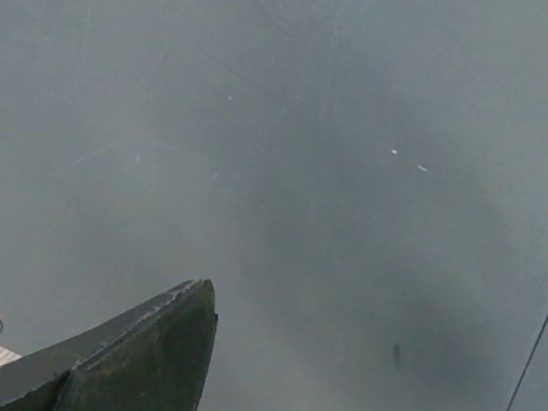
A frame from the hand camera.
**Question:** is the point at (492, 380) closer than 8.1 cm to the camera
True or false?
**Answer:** false

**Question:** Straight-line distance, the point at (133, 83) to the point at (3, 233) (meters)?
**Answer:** approx. 0.067 m

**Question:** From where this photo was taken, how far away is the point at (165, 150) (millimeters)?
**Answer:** approx. 221 mm

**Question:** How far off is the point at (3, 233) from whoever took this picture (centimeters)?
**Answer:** approx. 23.5 cm

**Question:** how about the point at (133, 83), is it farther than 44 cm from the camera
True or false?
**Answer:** false

